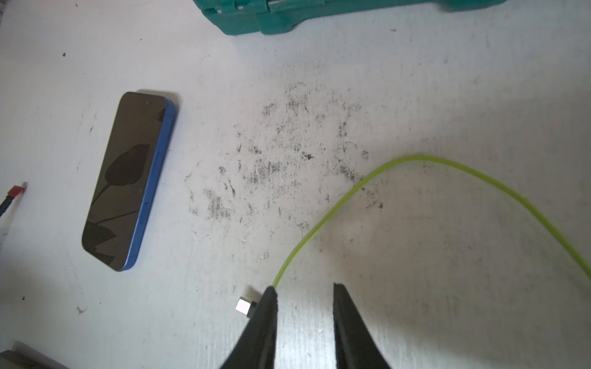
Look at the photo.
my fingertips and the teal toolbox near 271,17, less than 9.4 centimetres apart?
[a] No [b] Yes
a
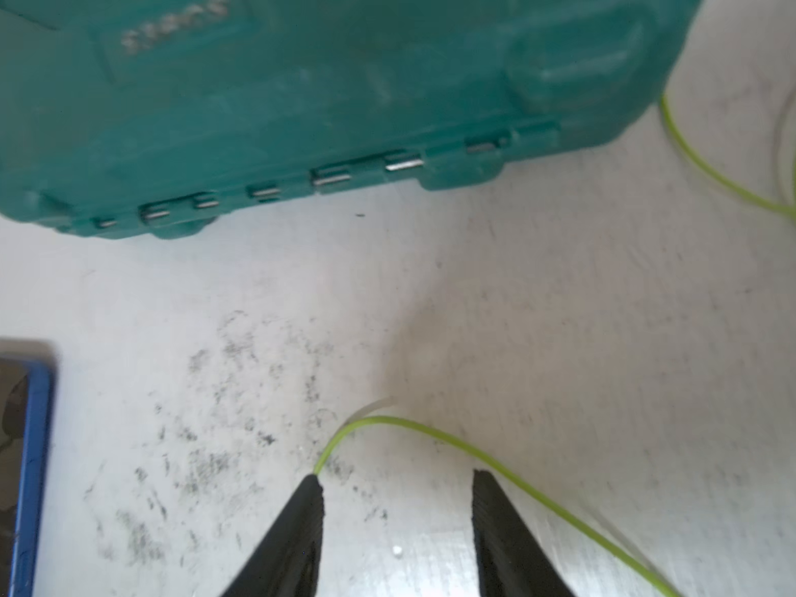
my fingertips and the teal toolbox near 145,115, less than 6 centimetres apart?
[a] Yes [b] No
b
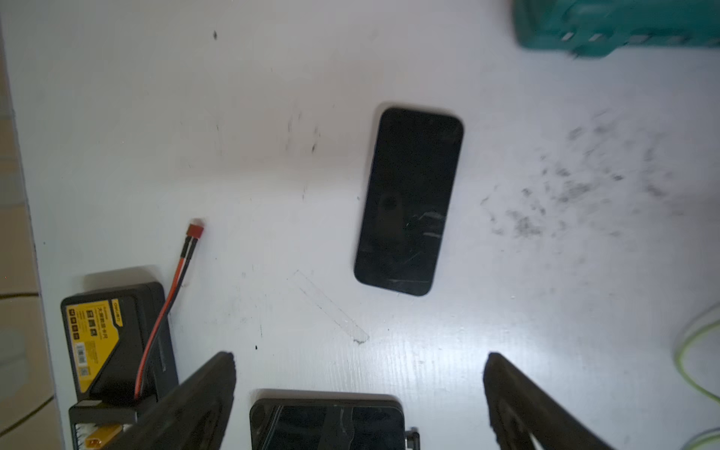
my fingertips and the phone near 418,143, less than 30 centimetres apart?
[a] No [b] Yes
b
